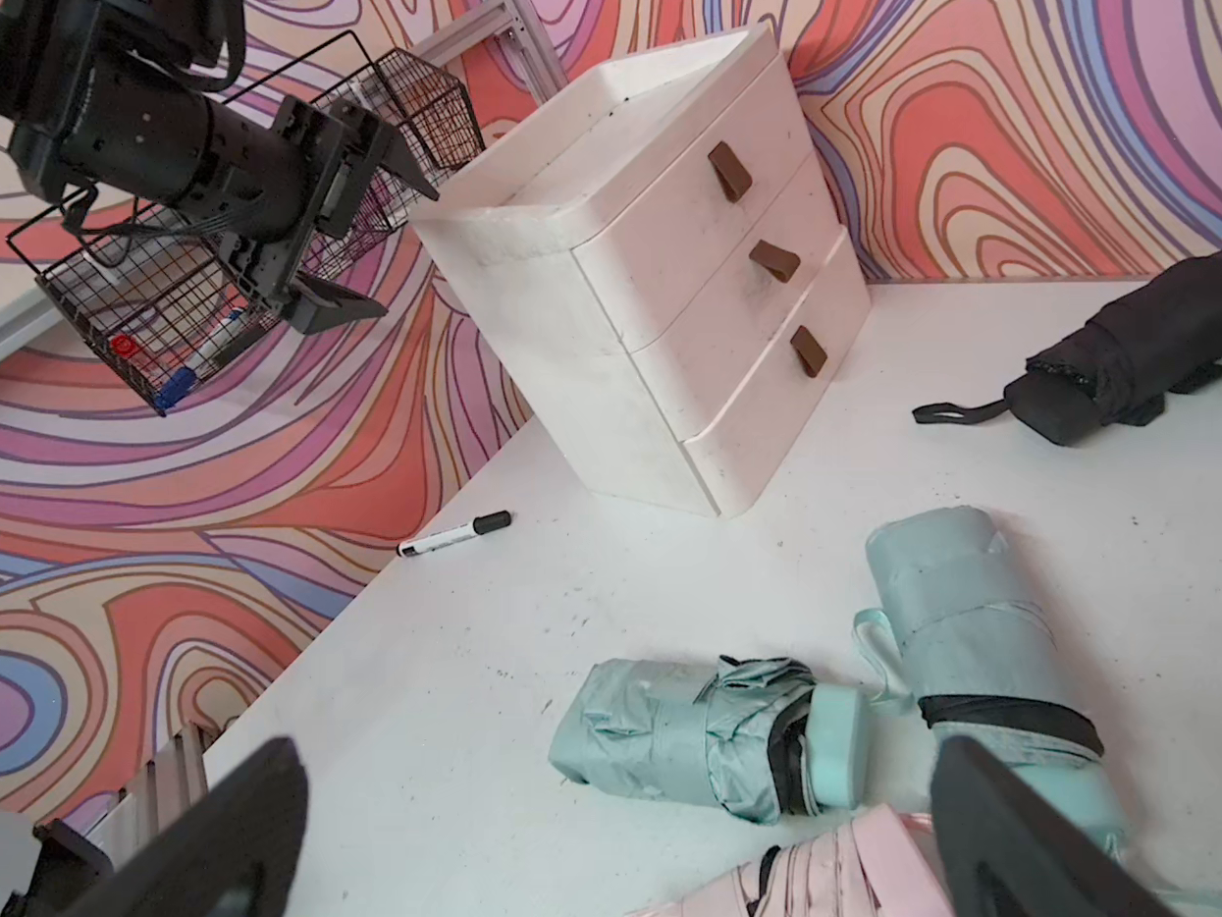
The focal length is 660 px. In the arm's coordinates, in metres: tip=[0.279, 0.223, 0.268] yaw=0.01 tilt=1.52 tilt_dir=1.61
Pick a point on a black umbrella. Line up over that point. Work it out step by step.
Black umbrella: pixel (1150, 345)
Where the gripper would land: below the picture
Error right in the picture ≈ 0.241 m
Error up in the picture ≈ 0.295 m
Picture right, in the arm's axes = (cos(yaw), sin(yaw)) = (cos(0.01), sin(0.01)) = (1.000, 0.010)
Picture up, in the arm's axes = (-sin(yaw), cos(yaw)) = (-0.010, 1.000)
Move = error right × picture right + error up × picture up = 0.241 × (1.000, 0.010) + 0.295 × (-0.010, 1.000) = (0.238, 0.297) m
Target = tip + move = (0.279, 0.223) + (0.238, 0.297) = (0.517, 0.520) m
Distance to move = √(0.238² + 0.297²) = 0.381 m
Lined up before the move (within 0.02 m)? 0.381 ≥ 0.02, so no
